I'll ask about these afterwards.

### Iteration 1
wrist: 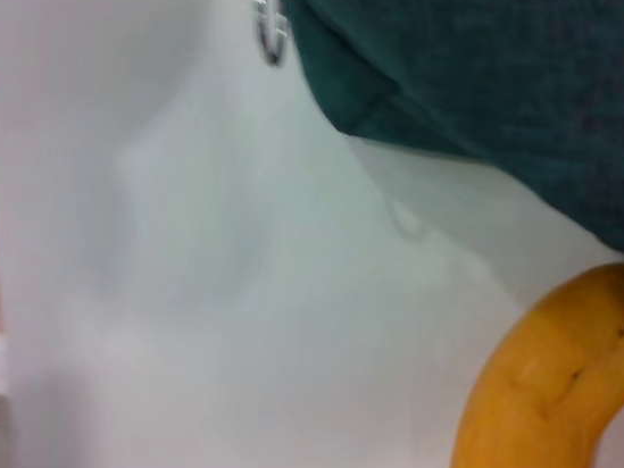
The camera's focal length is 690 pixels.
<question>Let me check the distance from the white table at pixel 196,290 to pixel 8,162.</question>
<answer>9.9 cm</answer>
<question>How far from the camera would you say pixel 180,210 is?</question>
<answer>26.7 cm</answer>
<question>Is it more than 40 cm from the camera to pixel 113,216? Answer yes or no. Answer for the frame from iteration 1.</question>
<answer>No</answer>

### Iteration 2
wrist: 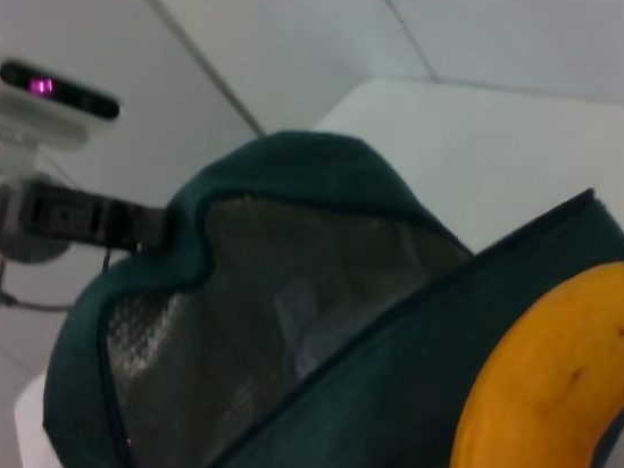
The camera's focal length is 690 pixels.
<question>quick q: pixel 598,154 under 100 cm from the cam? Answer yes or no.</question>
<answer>Yes</answer>
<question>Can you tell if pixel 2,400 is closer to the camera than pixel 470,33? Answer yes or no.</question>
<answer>No</answer>
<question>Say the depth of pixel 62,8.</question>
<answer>128.7 cm</answer>

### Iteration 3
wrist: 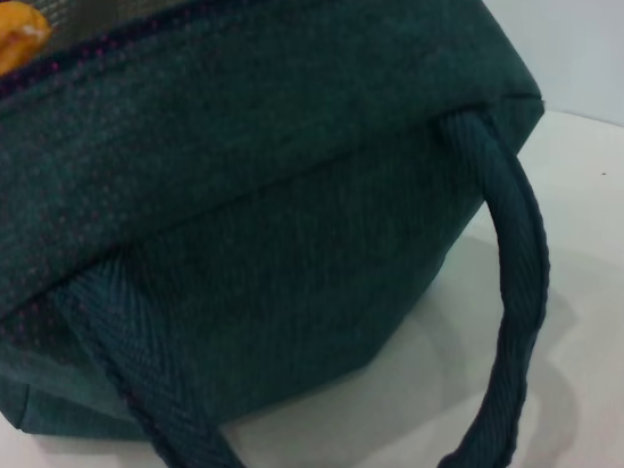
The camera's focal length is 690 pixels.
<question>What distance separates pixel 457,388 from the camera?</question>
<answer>29.6 cm</answer>
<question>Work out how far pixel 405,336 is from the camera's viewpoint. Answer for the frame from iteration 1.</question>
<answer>23.7 cm</answer>

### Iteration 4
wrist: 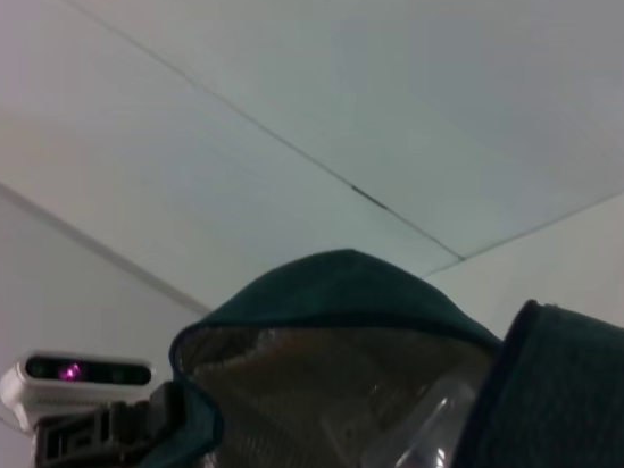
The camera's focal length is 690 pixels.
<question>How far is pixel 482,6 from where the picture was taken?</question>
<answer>42.7 cm</answer>
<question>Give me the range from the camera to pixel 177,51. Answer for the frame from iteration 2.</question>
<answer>137.5 cm</answer>
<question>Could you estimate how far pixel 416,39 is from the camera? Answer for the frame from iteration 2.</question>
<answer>66.3 cm</answer>
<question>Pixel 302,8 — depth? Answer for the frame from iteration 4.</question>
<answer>49.7 cm</answer>
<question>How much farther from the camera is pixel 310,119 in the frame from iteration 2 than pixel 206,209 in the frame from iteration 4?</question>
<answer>19.1 cm</answer>
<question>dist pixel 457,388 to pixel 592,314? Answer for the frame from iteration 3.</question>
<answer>7.8 cm</answer>
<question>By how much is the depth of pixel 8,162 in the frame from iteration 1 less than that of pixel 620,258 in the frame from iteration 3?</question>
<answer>6.2 cm</answer>
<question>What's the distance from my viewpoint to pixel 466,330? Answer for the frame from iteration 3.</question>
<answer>32.7 cm</answer>
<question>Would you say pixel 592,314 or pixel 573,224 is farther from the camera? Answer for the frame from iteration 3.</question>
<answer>Pixel 573,224</answer>
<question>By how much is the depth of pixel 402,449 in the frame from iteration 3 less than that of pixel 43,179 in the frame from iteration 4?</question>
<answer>90.5 cm</answer>
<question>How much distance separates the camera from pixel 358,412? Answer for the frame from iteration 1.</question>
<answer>23.6 cm</answer>
